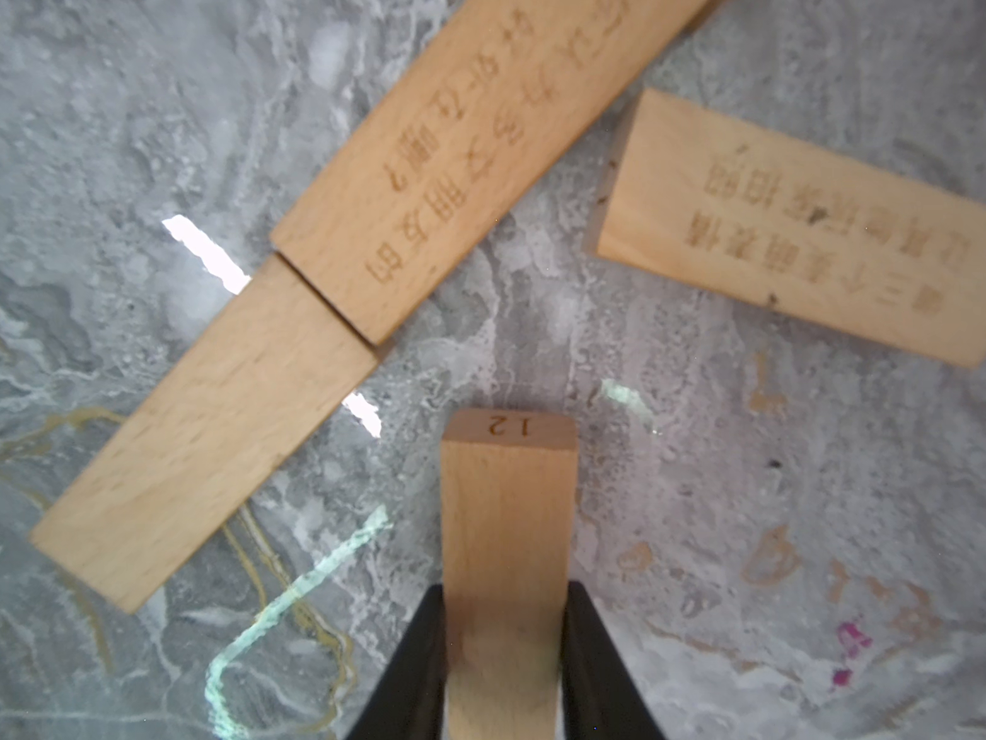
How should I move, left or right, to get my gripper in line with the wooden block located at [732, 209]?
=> right
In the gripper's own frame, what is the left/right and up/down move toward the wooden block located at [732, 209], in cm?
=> right 3.8cm / up 7.8cm
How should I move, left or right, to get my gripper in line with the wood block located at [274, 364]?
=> left
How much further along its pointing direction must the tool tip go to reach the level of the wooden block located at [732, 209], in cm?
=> around 1.1cm
